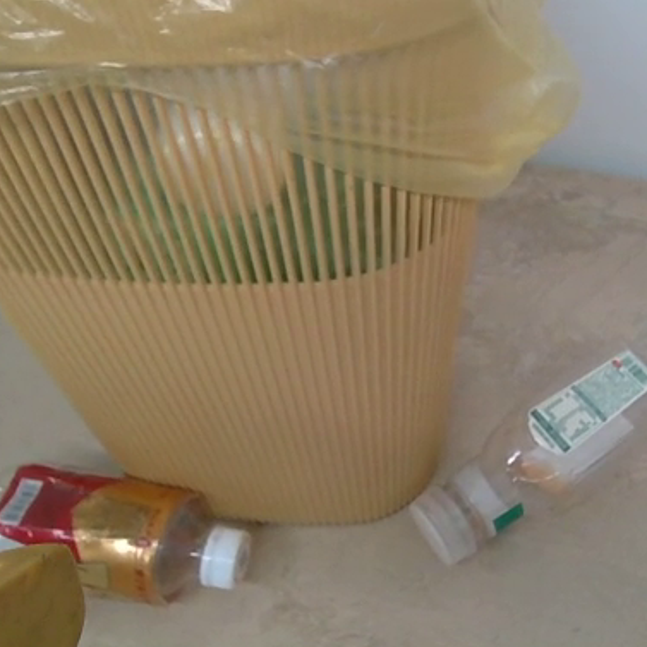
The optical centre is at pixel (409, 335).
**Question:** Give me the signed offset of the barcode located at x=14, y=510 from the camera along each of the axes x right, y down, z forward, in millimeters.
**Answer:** (-196, 87, 333)

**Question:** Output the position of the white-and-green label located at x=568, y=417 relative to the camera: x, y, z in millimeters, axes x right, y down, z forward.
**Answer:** (86, 44, 364)

